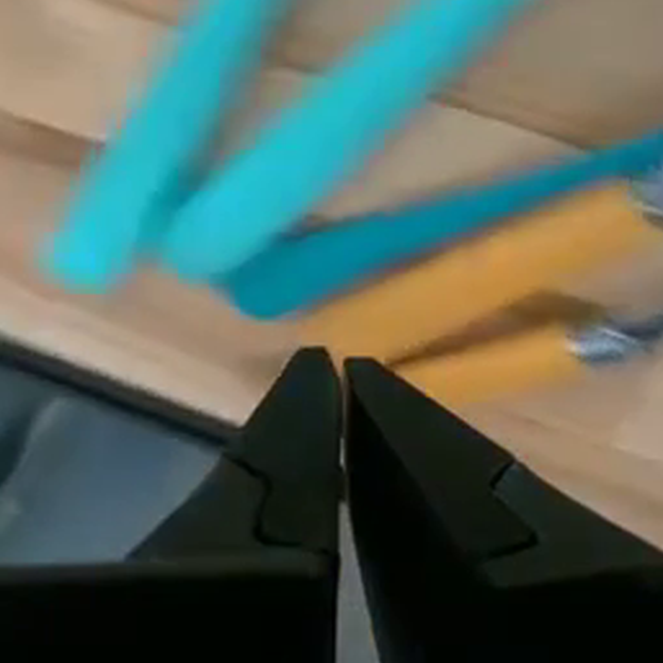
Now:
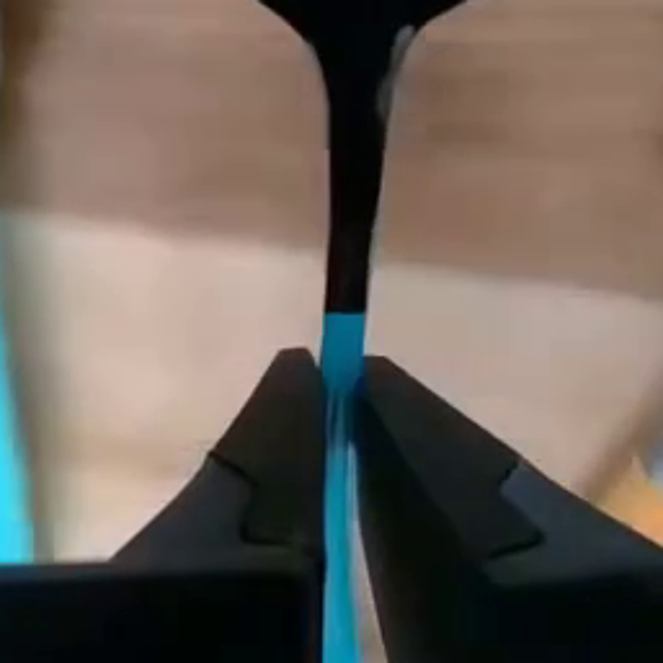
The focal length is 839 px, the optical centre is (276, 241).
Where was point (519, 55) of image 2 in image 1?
out of view
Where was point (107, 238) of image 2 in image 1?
out of view
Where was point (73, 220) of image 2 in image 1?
out of view
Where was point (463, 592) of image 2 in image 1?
on the gripper
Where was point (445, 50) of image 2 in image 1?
out of view
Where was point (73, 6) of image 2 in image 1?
out of view
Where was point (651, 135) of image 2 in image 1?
out of view
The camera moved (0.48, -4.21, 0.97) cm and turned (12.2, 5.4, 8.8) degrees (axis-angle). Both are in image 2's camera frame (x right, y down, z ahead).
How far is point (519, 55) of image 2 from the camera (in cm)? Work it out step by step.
Same point in image 1: out of view, so can't triangulate
Depth by eye ≈ 9.8 cm
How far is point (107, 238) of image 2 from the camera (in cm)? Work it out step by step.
Same point in image 1: out of view, so can't triangulate
Depth by eye ≈ 12.5 cm
